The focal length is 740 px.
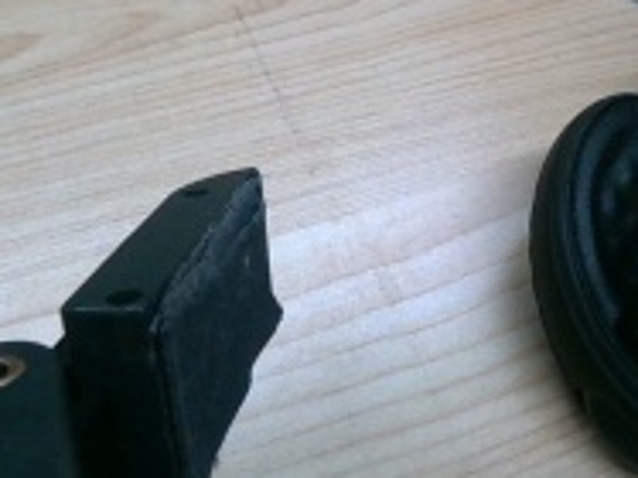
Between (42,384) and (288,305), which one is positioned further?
(288,305)

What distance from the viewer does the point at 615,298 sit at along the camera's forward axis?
0.167 meters

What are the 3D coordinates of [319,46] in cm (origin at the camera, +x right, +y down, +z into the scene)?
(0.1, -6.4, 25.1)

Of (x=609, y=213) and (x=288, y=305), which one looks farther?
(x=288, y=305)

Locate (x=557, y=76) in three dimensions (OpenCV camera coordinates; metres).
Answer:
(0.083, -0.057, 0.248)

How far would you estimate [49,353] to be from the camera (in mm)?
78

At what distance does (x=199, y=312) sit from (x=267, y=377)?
10.7 centimetres

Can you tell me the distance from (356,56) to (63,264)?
0.367 feet

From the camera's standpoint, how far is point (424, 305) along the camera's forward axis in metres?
0.199

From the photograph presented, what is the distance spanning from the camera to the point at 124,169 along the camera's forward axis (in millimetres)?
221

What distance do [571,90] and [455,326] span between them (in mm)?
102

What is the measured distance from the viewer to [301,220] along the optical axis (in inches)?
8.40

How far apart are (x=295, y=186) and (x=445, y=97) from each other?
6.1cm

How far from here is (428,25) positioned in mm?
259

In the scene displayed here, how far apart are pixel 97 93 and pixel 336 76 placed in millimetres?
72

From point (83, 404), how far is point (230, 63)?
182mm

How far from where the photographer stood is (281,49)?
0.818 ft

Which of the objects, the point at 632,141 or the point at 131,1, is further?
the point at 131,1

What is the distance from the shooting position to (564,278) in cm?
17.2

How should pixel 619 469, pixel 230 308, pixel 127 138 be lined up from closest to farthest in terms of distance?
pixel 230 308 < pixel 619 469 < pixel 127 138

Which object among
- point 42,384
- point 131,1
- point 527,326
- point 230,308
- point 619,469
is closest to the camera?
point 42,384

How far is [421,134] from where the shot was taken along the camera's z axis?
0.761ft

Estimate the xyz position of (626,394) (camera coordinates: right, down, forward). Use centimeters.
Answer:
(7.0, 3.6, 16.1)
